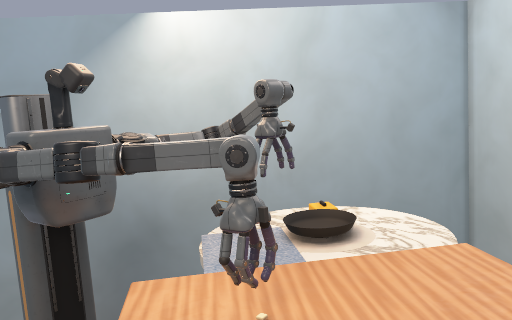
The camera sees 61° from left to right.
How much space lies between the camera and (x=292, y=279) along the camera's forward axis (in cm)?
113.8

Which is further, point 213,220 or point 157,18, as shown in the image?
point 213,220

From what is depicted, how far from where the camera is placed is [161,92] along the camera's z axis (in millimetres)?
2220

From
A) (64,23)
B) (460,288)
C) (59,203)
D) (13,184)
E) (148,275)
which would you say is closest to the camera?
(460,288)

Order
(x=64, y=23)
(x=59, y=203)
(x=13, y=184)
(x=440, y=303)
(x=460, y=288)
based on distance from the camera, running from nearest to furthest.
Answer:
1. (x=440, y=303)
2. (x=460, y=288)
3. (x=13, y=184)
4. (x=59, y=203)
5. (x=64, y=23)

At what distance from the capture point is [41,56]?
6.957ft

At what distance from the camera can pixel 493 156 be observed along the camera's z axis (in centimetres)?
229.5

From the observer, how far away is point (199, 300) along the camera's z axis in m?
1.050

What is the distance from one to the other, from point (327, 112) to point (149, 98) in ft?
3.081

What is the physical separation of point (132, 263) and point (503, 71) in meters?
2.127

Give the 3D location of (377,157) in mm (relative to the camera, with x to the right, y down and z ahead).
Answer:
(675, -14, 2426)

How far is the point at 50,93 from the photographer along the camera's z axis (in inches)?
55.00

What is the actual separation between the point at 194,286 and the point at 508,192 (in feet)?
5.904

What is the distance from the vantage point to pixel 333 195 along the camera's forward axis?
2.414 meters

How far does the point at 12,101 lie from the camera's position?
1.418 metres

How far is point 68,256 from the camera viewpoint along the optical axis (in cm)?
156.9

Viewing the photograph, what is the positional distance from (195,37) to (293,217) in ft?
3.646

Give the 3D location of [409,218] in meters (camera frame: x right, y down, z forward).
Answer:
(0.586, 0.223, 1.666)

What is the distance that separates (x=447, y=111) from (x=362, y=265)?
5.190 feet

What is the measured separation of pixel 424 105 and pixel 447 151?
0.987 ft

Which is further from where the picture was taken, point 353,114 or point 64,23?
point 353,114

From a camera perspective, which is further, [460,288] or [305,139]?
[305,139]

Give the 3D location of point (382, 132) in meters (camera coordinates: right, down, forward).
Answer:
(0.700, -0.152, 2.413)
